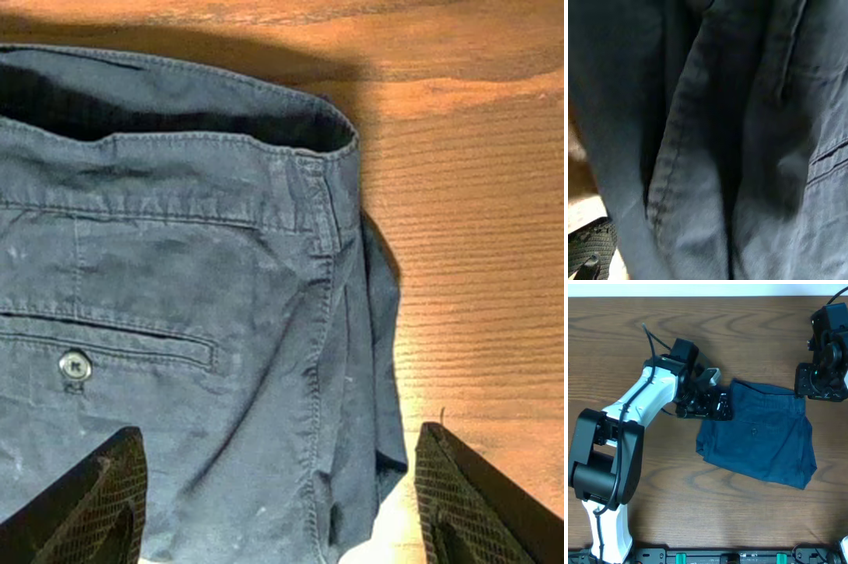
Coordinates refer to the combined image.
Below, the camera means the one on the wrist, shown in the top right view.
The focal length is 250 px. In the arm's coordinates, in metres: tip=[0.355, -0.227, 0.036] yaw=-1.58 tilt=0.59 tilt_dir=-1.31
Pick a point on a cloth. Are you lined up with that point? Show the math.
Cloth: at (796, 116)
Spot straight below the gripper: (704, 200)
Error right in the image ≈ 0.040 m
Error up in the image ≈ 0.036 m
Image right, in the arm's axes = (cos(yaw), sin(yaw)) = (cos(-1.58), sin(-1.58)) = (-0.009, -1.000)
Image up, in the arm's axes = (-sin(yaw), cos(yaw)) = (1.000, -0.009)
Move = error right × image right + error up × image up = 0.040 × (-0.009, -1.000) + 0.036 × (1.000, -0.009) = (0.036, -0.040) m
Goal = tip + move = (0.355, -0.227) + (0.036, -0.040) = (0.391, -0.267) m
Length of the move = √(0.036² + (-0.040)²) = 0.054 m
Lined up (within 0.02 m)? 0.054 ≥ 0.02, so no
